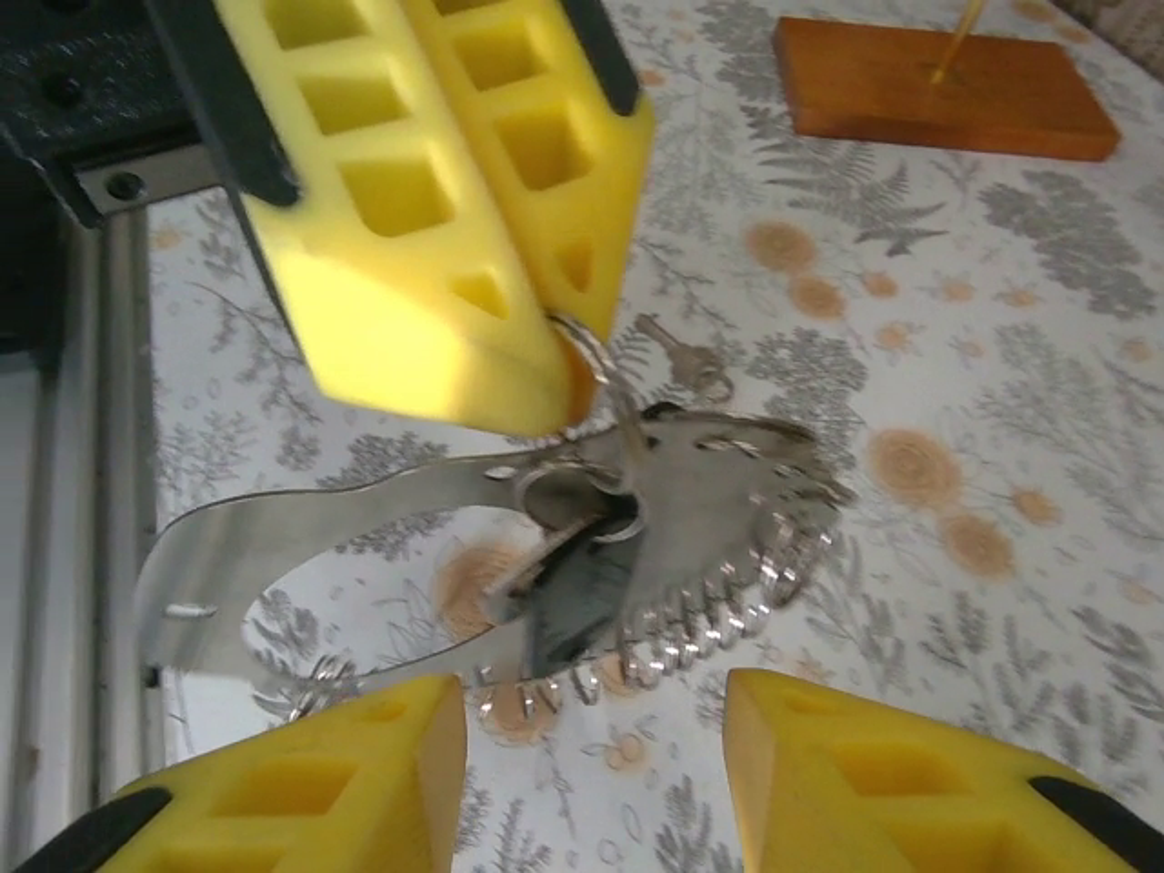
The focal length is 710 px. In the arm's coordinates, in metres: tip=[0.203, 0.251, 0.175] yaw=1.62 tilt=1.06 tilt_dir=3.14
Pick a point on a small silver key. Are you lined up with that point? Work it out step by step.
Small silver key: at (697, 368)
Going straight down, the gripper lands at: (547, 843)
Gap right in the picture ≈ 0.068 m
Gap up in the picture ≈ 0.198 m
Picture right, in the arm's axes = (cos(yaw), sin(yaw)) = (cos(1.62), sin(1.62)) = (-0.049, 0.999)
Picture up, in the arm's axes = (-sin(yaw), cos(yaw)) = (-0.999, -0.049)
Move = gap right * picture right + gap up * picture up = 0.068 * (-0.049, 0.999) + 0.198 * (-0.999, -0.049) = (-0.201, 0.058) m
Goal = tip + move = (0.203, 0.251) + (-0.201, 0.058) = (0.002, 0.309) m
Length of the move = sqrt((-0.201)^2 + 0.058^2) = 0.209 m
Lined up (within 0.02 m)? 0.209 >= 0.02, so no
